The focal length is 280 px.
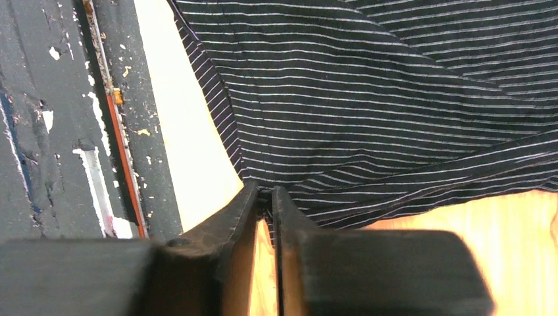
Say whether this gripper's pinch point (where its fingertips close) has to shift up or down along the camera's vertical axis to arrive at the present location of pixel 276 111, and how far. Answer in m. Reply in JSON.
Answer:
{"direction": "up", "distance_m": 0.045}

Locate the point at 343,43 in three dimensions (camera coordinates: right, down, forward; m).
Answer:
(0.039, -0.066, 0.164)

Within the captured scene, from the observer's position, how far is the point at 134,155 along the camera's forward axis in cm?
20.6

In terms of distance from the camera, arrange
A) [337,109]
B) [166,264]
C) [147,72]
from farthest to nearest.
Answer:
1. [147,72]
2. [337,109]
3. [166,264]

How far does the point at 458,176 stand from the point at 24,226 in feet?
0.964

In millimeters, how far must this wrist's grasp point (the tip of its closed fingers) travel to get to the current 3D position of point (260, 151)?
35

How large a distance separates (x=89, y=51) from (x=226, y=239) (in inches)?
6.97

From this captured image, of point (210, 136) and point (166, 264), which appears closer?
point (166, 264)

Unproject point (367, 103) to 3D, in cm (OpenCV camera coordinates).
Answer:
(5.5, -3.2, 17.0)

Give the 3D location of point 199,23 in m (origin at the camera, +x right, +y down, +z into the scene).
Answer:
(-0.046, -0.080, 0.168)

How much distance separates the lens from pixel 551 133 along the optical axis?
6.67 inches

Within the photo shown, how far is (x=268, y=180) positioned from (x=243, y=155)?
22 millimetres

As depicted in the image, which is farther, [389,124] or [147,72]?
[147,72]

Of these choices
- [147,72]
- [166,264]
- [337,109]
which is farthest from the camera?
[147,72]

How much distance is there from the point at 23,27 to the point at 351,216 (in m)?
0.244

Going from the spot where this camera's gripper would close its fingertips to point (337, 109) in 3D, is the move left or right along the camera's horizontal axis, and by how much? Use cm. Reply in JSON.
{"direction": "right", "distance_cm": 4.3}

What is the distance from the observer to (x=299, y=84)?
0.549 ft

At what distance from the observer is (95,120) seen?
188 millimetres

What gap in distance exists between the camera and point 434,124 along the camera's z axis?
0.170m

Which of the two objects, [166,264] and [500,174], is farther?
[500,174]

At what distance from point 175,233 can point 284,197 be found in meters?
0.121

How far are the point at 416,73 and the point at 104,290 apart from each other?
7.11 inches

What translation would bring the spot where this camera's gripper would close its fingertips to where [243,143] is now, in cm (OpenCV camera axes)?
(-1.5, -2.6, 3.0)

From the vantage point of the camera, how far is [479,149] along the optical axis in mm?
175

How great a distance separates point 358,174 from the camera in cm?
18.1

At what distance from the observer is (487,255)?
19.1 centimetres

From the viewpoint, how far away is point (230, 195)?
0.628 feet
